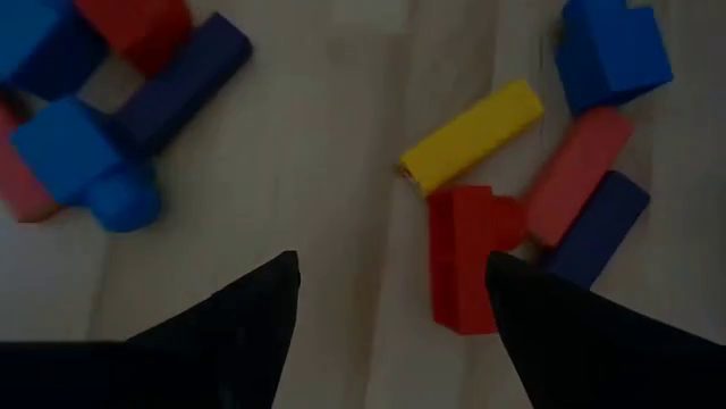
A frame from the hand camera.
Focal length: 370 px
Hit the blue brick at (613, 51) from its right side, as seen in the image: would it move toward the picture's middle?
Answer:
yes
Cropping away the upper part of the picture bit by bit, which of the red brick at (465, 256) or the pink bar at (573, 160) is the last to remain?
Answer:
the red brick
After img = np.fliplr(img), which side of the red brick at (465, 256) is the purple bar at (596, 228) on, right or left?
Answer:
left
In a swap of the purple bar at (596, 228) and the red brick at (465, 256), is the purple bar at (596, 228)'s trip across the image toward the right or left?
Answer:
left
